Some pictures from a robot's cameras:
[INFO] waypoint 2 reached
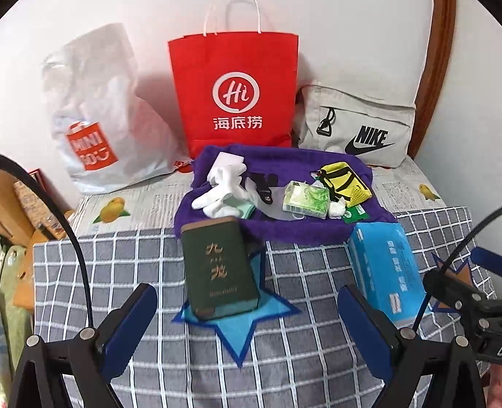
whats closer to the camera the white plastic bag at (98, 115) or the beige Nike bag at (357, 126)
the white plastic bag
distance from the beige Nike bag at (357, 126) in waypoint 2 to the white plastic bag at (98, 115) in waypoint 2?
~50.4 cm
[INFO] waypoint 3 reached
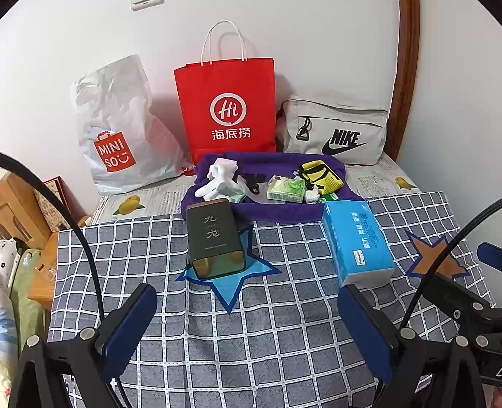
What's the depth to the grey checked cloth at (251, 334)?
~27.3 cm
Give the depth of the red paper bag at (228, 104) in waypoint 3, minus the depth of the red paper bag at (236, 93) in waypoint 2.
10.9 cm
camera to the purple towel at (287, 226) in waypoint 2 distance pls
~32.5 cm
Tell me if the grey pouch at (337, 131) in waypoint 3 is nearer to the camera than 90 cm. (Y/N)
Y
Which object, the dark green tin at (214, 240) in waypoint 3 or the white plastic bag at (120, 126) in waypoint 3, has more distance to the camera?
the white plastic bag
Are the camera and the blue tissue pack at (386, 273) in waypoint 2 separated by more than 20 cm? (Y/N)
Y
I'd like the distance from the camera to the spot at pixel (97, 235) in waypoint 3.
~40.0 cm
